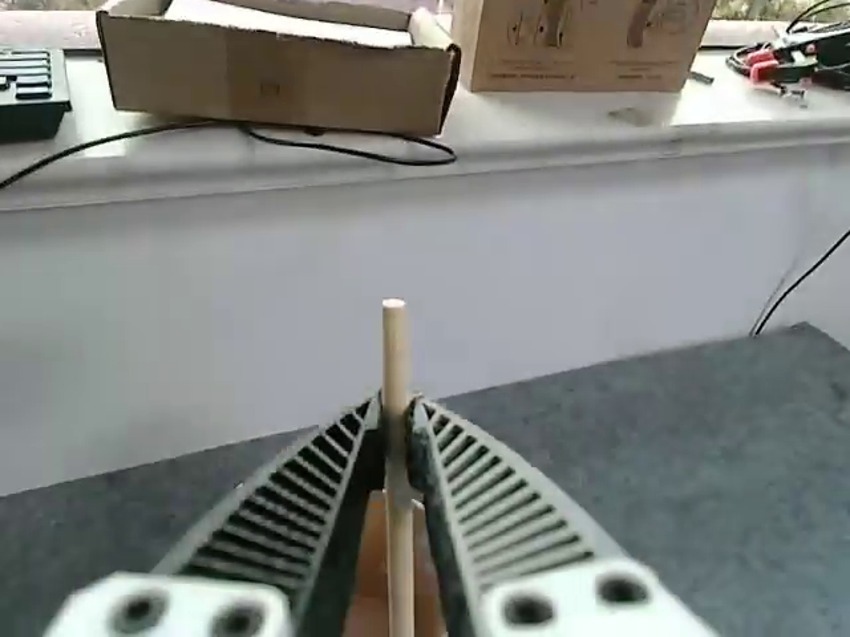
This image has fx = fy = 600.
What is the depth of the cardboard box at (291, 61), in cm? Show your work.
Real size: about 19.3 cm
Opposite edges: (103, 48), (456, 74)
Size in the image = sqrt((456 - 103)^2 + (74 - 48)^2) = 354 px
Distance from the camera = focal length * real size / size in the image = 600 * 19.3 / 354 = 32.7 cm
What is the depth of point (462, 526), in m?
0.091
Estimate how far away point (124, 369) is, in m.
0.428
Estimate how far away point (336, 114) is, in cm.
35.8
